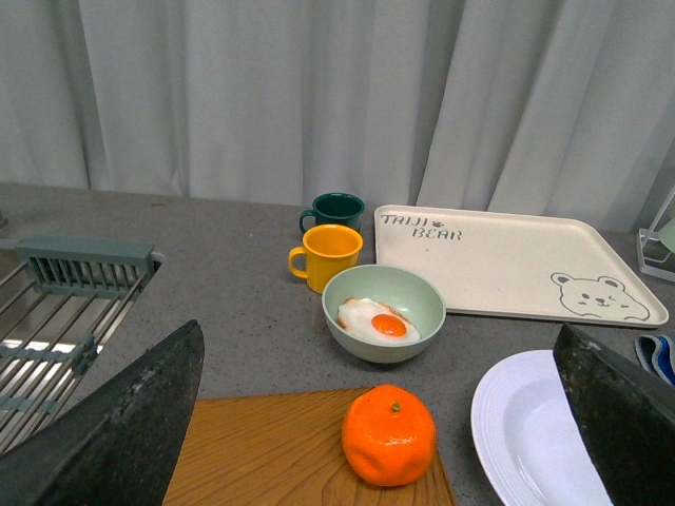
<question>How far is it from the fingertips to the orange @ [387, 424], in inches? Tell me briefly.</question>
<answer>Straight-line range from the fingertips to the orange @ [387, 424]: 9.6 in.</answer>
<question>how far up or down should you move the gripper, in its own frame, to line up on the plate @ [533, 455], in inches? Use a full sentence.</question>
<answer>The TCP, moving up or down in the gripper's frame to center on the plate @ [533, 455], needs to go 10.8 in down.</answer>
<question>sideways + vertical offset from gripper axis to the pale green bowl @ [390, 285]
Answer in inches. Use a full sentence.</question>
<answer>The alignment correction needed for the pale green bowl @ [390, 285] in the gripper's own frame is 2.2 in right and 8.6 in down.</answer>
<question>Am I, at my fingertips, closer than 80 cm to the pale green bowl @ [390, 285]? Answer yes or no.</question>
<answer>yes</answer>
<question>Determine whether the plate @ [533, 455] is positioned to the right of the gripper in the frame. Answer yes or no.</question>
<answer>yes</answer>
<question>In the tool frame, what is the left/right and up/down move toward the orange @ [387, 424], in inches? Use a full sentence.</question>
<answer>The sideways and vertical offset from the gripper's axis to the orange @ [387, 424] is 1.1 in right and 8.0 in down.</answer>
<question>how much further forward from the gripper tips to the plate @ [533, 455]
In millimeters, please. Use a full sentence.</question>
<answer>Ignoring sideways offset, the plate @ [533, 455] is ahead of the fingertips along the tool axis by 157 mm.</answer>
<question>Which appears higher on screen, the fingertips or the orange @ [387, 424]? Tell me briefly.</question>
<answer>The fingertips are higher in the picture.</answer>
